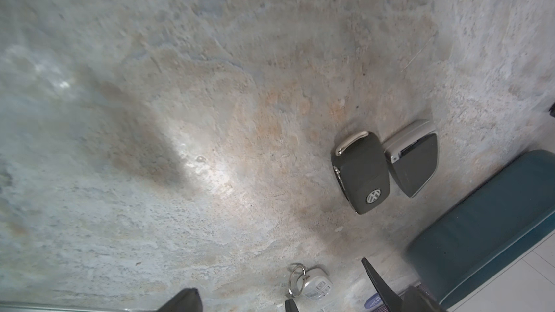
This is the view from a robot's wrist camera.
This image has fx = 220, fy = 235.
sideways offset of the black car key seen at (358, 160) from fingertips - Right: 33 millimeters.
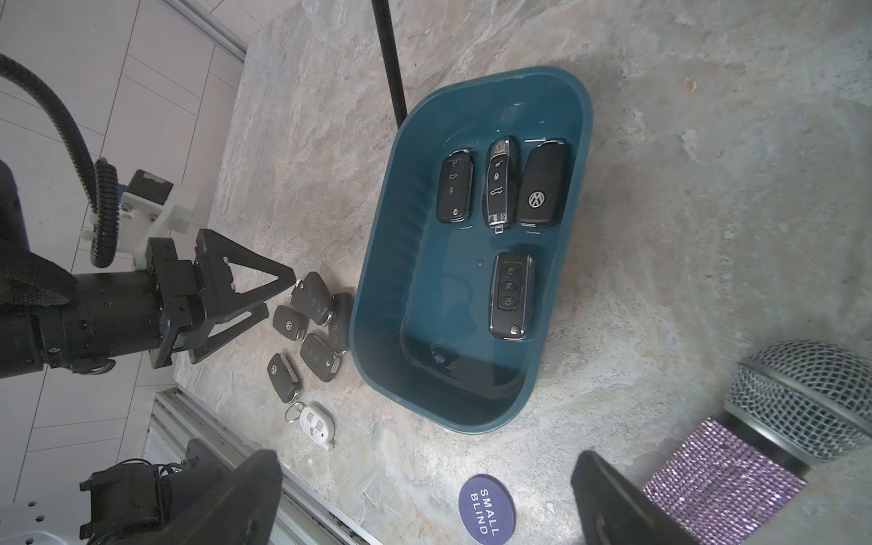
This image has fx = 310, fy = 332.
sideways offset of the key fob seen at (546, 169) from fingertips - Right: 98 millimeters.
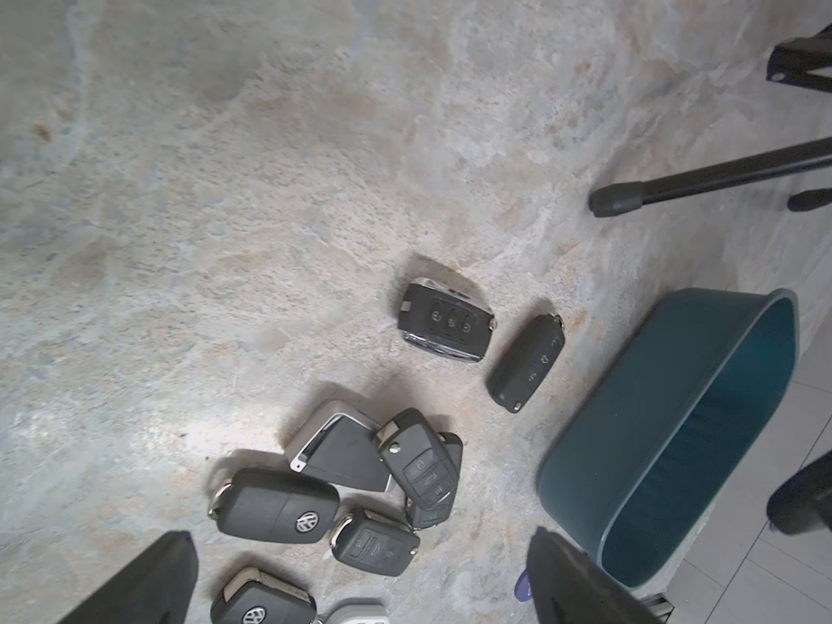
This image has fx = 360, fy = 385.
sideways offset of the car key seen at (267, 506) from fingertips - Left: 48 millimeters.
